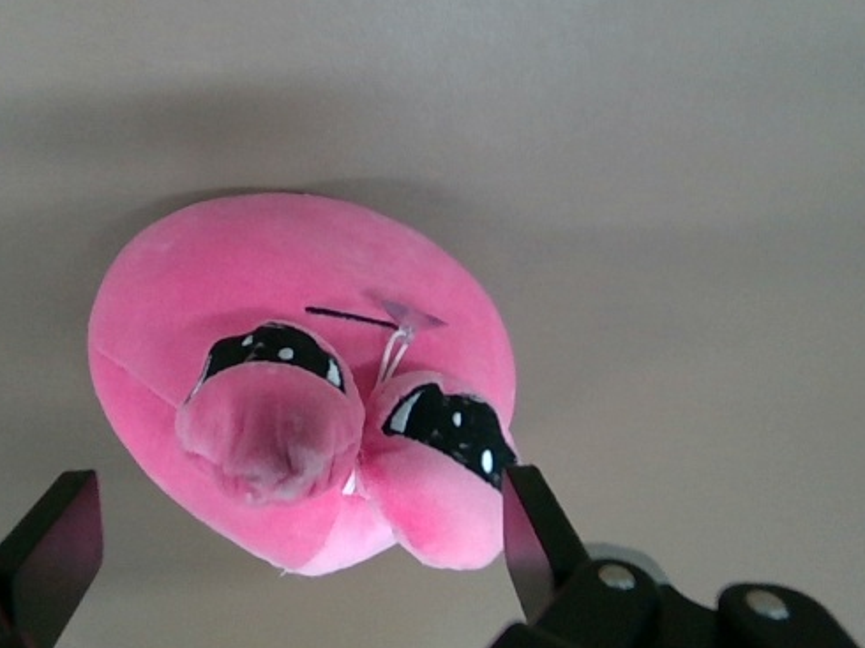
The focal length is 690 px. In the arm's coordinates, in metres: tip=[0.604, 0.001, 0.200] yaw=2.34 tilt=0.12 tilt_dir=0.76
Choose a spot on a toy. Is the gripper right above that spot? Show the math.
Toy: pixel (302, 366)
Where the gripper would land: (307, 438)
Error right in the picture ~ -0.002 m
Error up in the picture ~ 0.013 m
Picture right, in the arm's axes = (cos(yaw), sin(yaw)) = (cos(2.34), sin(2.34)) = (-0.696, 0.718)
Picture up, in the arm's axes = (-sin(yaw), cos(yaw)) = (-0.718, -0.696)
Move = error right * picture right + error up * picture up = -0.002 * (-0.696, 0.718) + 0.013 * (-0.718, -0.696) = (-0.008, -0.010) m
New position = tip + move = (0.604, 0.001) + (-0.008, -0.010) = (0.596, -0.009) m
Length of the move = sqrt((-0.008)**2 + (-0.010)**2) = 0.013 m
Lined up (within 0.02 m)? 0.013 < 0.02, so yes
